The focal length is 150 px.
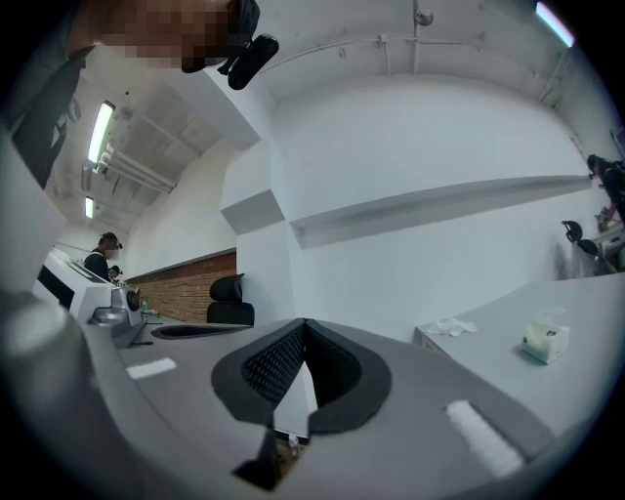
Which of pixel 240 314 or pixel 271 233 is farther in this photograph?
pixel 271 233

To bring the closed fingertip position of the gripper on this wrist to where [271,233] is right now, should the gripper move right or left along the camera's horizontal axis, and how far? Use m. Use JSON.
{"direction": "left", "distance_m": 0.241}

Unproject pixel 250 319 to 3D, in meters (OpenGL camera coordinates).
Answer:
(-0.302, -0.353, -0.652)

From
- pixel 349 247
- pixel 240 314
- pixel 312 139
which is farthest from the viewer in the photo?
pixel 312 139

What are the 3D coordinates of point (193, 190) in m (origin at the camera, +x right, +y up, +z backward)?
(-1.550, 0.749, -1.562)

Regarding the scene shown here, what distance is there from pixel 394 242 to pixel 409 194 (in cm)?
29.7

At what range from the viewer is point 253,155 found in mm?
914

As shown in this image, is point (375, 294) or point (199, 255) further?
point (199, 255)

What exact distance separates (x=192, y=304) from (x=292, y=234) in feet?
4.670

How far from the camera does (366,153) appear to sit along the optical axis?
2.751 ft

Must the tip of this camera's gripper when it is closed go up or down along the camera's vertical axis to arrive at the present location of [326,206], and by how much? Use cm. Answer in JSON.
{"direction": "up", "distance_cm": 29.5}

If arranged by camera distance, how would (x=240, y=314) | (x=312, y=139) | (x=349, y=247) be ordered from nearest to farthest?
(x=240, y=314), (x=349, y=247), (x=312, y=139)

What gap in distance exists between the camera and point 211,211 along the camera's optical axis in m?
1.294

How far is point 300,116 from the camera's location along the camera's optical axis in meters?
1.140

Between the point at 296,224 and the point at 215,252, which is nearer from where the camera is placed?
the point at 296,224

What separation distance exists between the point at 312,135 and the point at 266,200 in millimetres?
720

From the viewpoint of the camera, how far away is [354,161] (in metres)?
0.851

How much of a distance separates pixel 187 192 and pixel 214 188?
70.6cm

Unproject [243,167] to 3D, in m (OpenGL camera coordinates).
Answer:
(-0.484, 0.570, -0.915)

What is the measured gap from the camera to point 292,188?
3.110ft

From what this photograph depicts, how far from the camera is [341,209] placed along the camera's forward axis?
2.697 feet

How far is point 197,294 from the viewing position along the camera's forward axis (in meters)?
1.297

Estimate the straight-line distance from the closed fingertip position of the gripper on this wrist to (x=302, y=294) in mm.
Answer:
783

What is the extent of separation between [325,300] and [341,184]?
723 mm

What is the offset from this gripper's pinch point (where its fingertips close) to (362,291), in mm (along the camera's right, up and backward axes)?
(309, -207, -727)

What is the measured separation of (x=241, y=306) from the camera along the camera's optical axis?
0.713m

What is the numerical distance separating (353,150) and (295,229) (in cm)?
66.6
